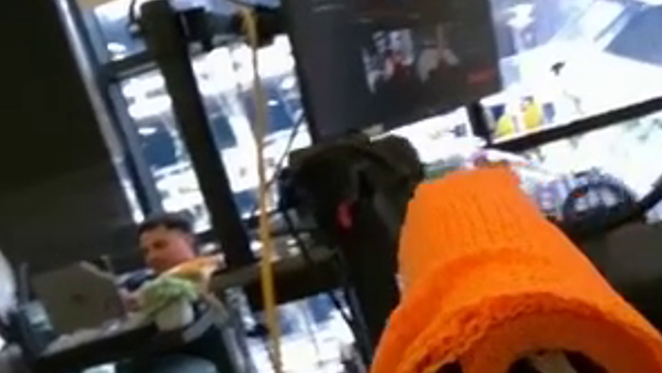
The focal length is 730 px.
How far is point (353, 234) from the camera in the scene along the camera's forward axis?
21.89 inches

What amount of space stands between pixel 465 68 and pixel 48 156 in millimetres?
2792

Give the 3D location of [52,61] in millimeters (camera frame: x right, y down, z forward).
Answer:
(-1291, -570, 3610)

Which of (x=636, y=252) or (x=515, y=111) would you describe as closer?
(x=636, y=252)

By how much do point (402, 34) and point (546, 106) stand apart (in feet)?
7.92

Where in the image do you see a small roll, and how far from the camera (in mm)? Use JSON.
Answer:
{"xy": [515, 311], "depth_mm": 94}

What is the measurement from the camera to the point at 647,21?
10.907ft

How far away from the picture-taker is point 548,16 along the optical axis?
338.5 cm

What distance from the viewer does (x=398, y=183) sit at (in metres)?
0.51

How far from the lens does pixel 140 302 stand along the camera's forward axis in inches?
80.69

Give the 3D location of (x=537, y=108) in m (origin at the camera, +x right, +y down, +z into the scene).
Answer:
(0.979, -0.362, 3.417)

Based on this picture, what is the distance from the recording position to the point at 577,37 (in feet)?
11.07

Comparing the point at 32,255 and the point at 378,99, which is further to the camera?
the point at 32,255

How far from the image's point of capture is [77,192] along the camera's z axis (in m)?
3.63

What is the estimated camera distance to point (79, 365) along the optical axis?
6.769 ft

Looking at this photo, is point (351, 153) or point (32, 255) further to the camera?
point (32, 255)

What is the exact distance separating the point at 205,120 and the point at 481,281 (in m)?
1.03

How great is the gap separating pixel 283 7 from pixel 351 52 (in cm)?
13.5
